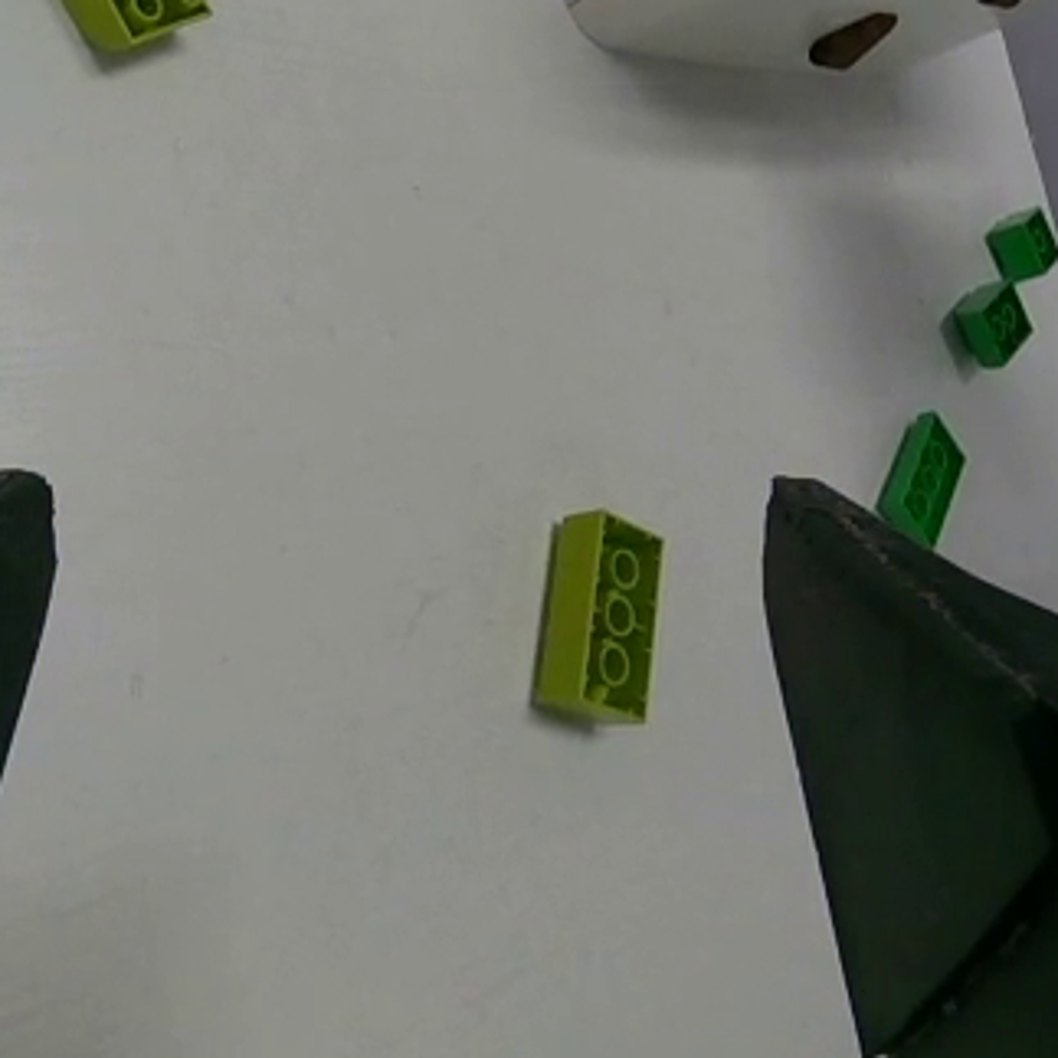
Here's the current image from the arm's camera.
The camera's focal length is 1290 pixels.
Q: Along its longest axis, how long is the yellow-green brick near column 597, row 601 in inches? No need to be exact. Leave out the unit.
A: 3
